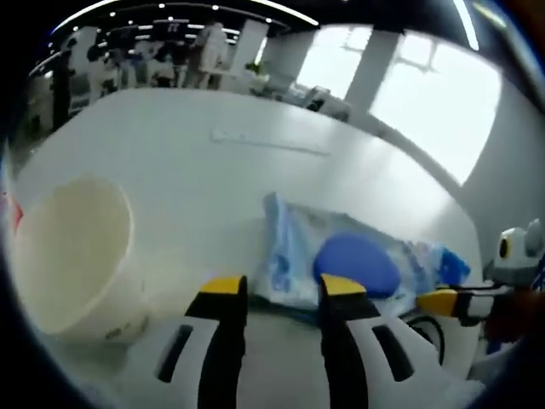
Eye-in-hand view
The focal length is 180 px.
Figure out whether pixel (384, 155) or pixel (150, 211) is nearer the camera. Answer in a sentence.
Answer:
Weighing pixel (150, 211) against pixel (384, 155) for camera distance, the nearer is pixel (150, 211).
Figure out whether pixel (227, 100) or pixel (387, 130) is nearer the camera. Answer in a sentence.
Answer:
Weighing pixel (387, 130) against pixel (227, 100) for camera distance, the nearer is pixel (227, 100).
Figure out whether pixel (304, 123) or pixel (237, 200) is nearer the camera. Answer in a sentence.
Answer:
Weighing pixel (237, 200) against pixel (304, 123) for camera distance, the nearer is pixel (237, 200).
